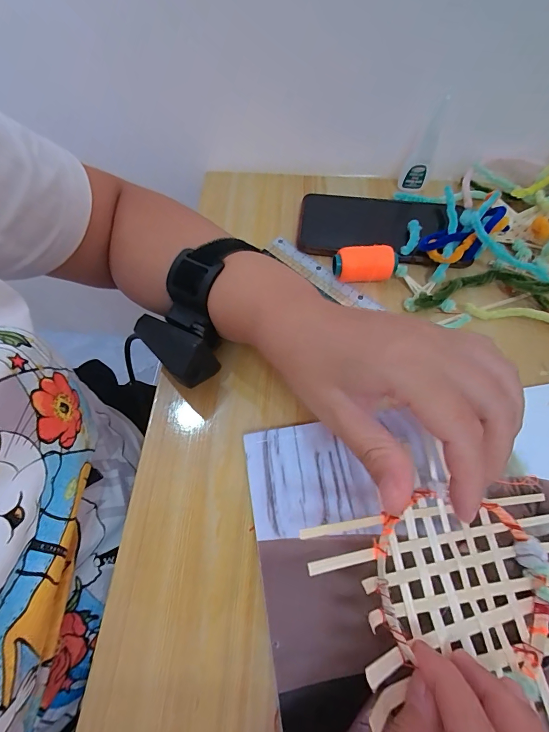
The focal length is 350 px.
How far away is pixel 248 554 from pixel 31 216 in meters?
0.256

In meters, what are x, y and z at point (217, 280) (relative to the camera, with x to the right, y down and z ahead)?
(-0.038, -0.056, 0.230)

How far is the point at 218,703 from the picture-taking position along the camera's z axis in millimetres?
186

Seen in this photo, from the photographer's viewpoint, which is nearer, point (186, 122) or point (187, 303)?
point (187, 303)

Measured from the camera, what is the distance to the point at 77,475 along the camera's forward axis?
0.205m

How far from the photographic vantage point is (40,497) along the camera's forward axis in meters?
0.179

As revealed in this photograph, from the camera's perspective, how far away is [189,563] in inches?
8.62

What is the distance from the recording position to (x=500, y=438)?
0.151m

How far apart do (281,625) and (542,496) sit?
0.184 metres

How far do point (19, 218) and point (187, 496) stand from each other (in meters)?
0.207

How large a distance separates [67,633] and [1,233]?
0.839ft

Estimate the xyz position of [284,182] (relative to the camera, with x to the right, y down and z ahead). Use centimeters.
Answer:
(1.1, -20.4, 38.5)

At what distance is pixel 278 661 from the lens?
0.191m

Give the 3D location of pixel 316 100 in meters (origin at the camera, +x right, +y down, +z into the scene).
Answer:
(0.033, -0.208, 0.273)

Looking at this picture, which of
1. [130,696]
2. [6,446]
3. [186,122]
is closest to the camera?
[6,446]

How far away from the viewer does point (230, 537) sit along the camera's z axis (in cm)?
22.4

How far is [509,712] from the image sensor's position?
5.61 inches

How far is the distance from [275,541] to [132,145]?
19.64 inches

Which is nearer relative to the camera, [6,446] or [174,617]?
[6,446]

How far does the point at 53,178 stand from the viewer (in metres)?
0.229

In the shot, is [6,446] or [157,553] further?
[157,553]

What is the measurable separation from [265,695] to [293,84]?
1.304ft

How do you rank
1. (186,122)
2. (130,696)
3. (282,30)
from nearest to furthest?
1. (130,696)
2. (282,30)
3. (186,122)
